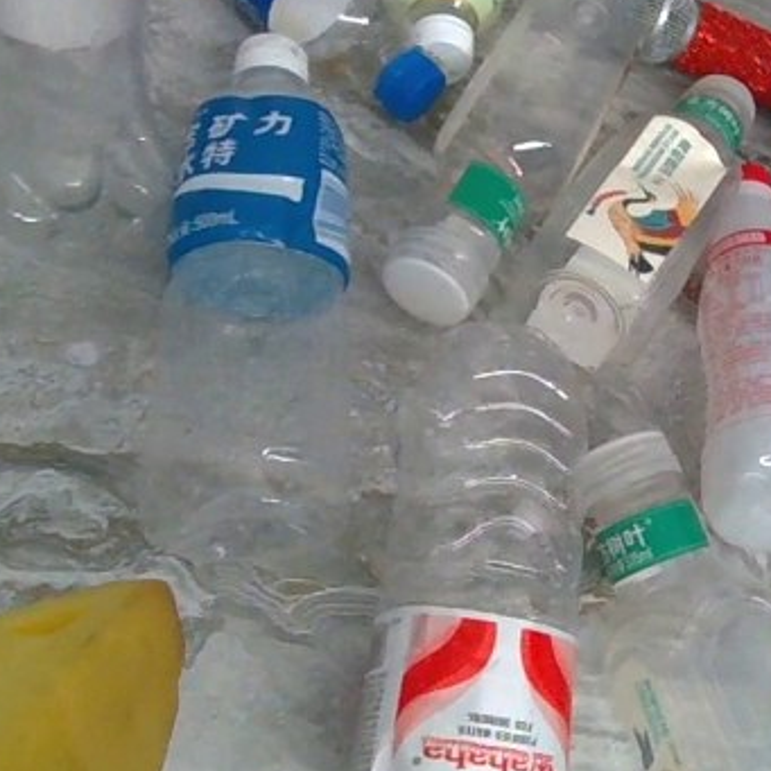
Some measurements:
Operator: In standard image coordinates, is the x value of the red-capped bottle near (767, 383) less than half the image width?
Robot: No
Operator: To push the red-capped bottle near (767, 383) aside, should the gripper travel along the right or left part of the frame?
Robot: Right
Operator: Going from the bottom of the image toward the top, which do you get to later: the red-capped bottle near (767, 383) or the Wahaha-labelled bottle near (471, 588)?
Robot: The red-capped bottle
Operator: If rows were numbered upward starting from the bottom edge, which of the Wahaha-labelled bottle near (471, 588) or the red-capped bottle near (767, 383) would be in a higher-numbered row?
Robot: The red-capped bottle
